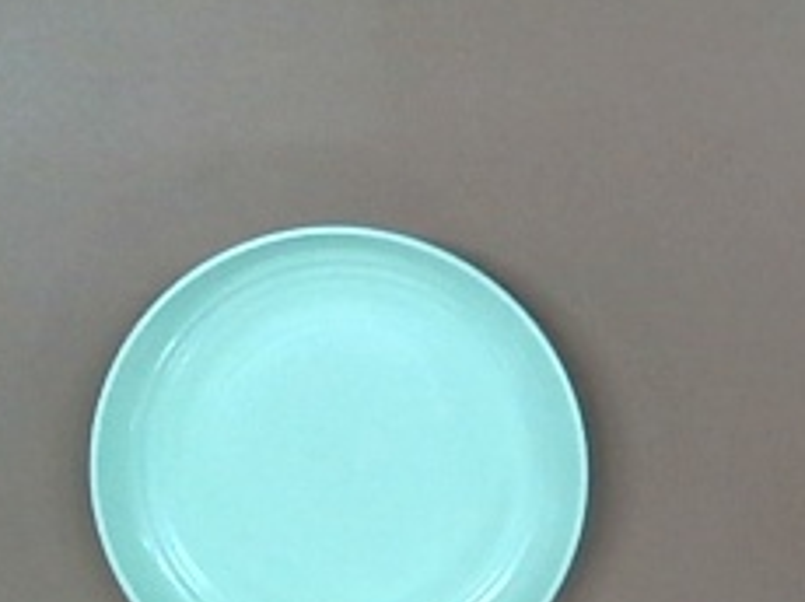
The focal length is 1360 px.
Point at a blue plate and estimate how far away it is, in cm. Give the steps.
Location: (337, 428)
Endpoints: (92, 470), (586, 470)
Apparent size = 586 - 92 = 494 px
Actual size: about 19.8 cm
Distance from the camera = focal length * actual size / apparent size = 1360 * 19.8 / 494 = 54.5 cm
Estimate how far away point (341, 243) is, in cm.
53.8
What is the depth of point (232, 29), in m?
0.544
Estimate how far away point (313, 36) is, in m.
0.545
